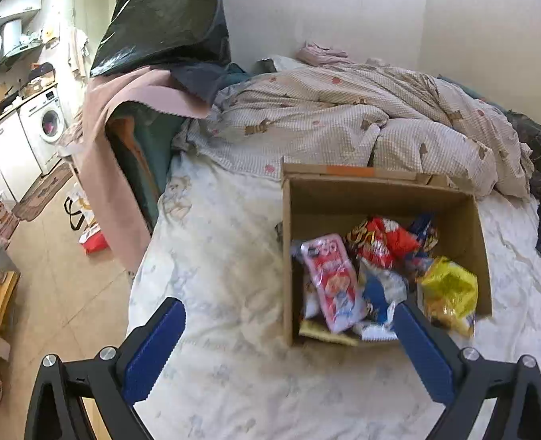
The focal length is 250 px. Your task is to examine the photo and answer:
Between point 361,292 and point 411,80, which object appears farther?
point 411,80

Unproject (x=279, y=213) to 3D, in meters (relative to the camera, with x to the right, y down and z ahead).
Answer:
(0.016, -0.012, 0.472)

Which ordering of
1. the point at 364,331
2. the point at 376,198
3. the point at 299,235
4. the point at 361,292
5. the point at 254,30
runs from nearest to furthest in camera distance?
1. the point at 364,331
2. the point at 361,292
3. the point at 376,198
4. the point at 299,235
5. the point at 254,30

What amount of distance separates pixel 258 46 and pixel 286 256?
1566 mm

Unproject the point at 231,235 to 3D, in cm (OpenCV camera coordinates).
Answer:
(-6.8, 2.7, 43.0)

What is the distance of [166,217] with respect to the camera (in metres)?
0.469

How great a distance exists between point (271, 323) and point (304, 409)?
4.97 inches

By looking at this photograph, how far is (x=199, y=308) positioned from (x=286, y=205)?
195mm

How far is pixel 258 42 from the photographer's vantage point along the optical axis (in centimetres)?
127.9

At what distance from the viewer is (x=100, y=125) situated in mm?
388

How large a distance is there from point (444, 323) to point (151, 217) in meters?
0.618

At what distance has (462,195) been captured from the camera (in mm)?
278

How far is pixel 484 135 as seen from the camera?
475 mm

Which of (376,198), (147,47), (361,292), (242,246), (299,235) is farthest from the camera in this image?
(147,47)

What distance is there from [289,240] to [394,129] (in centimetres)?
43.8

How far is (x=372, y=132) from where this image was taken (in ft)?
1.737

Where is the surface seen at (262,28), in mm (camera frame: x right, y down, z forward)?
(-78, -1221, 1218)

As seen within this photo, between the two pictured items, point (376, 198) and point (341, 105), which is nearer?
point (376, 198)

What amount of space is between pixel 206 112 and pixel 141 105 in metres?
0.143

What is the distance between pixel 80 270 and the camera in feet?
2.967

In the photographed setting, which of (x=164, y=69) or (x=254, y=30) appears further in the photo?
(x=254, y=30)

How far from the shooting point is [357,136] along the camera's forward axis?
543 millimetres

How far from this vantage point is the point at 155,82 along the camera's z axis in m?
0.439
